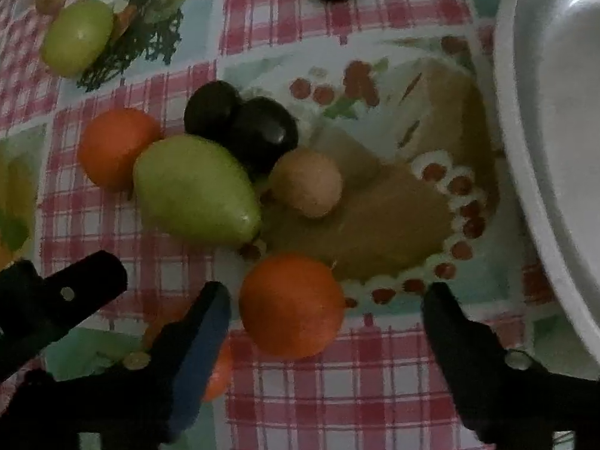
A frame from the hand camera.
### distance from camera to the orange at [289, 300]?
I'd say 11.0 centimeters.

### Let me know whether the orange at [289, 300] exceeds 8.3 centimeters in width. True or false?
False

